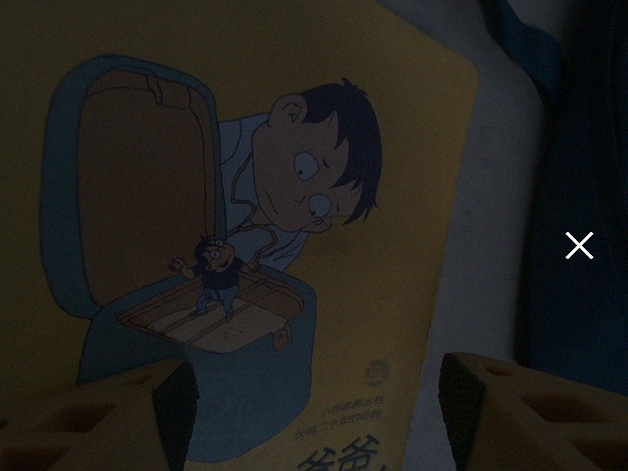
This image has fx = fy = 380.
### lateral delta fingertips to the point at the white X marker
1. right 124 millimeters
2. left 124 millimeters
1

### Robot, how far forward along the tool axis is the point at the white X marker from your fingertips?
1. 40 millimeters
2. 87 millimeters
2

